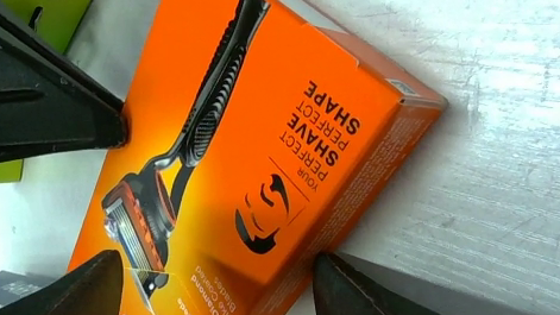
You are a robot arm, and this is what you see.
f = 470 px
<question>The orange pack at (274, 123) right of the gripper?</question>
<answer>yes</answer>
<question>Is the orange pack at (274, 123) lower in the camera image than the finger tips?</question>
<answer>no</answer>
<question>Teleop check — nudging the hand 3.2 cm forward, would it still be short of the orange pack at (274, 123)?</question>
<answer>no</answer>
